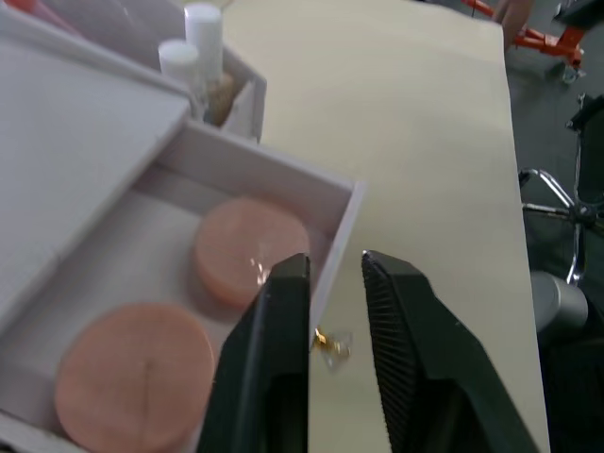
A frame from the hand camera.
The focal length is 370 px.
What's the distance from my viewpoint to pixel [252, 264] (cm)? Maybe 16.1 cm.
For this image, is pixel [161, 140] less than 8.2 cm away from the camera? no
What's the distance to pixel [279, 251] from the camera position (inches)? Roughly 6.6 in from the viewpoint.
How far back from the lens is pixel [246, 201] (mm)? I'd say 181 mm.
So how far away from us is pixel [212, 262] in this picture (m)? Roughly 0.158 m from the viewpoint.
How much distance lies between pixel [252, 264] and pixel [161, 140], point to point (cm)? Just about 6.8 cm.
